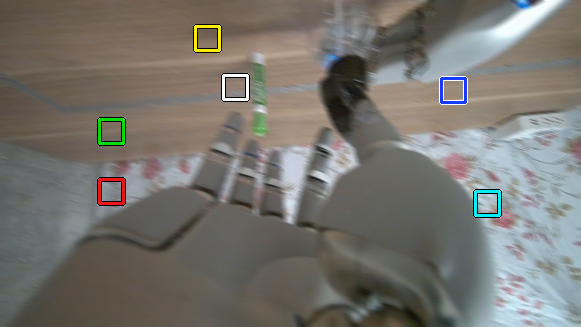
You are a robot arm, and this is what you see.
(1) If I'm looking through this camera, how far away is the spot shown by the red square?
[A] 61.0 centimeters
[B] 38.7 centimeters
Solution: [A]
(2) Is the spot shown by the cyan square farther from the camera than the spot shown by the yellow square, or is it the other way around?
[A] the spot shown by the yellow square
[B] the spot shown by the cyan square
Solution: [B]
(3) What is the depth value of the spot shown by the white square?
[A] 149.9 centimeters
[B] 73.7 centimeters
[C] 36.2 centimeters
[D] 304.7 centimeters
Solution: [C]
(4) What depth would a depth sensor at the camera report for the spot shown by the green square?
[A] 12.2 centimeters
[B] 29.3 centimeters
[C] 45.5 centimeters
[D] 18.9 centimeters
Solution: [C]
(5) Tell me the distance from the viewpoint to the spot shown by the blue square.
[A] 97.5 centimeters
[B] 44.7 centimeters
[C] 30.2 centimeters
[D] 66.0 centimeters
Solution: [B]
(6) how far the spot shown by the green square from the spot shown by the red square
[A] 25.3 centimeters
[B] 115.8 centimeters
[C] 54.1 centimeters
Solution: [A]
